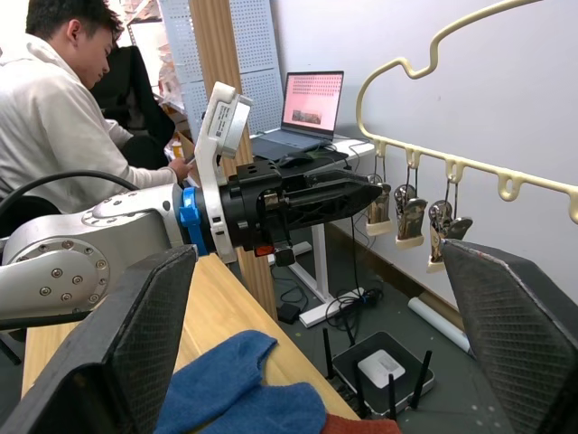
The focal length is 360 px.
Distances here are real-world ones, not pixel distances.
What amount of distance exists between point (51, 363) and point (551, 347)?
0.086 metres

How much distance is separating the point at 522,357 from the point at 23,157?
103.0 cm

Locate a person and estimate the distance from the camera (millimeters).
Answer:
[63,100], 823 millimeters

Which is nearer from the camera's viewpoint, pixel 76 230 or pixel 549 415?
pixel 549 415

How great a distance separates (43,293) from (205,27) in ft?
1.367

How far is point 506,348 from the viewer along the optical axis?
0.247ft

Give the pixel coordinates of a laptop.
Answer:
[312, 103]

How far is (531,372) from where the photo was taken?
0.068m

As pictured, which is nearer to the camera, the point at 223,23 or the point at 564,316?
the point at 564,316

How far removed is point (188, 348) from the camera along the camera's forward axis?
0.440 meters

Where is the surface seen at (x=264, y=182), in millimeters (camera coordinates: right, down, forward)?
(-18, -23, 250)

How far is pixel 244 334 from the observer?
440mm

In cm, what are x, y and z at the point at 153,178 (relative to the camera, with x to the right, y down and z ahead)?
(-35.2, -9.3, 91.5)

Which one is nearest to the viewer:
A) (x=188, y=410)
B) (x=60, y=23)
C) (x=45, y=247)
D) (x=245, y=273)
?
(x=45, y=247)

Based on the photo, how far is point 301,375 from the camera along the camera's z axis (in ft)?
1.275

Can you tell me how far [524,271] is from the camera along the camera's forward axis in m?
0.074

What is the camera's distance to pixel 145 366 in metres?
0.070

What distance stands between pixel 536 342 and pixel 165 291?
0.076m

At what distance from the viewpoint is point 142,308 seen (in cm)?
6.9
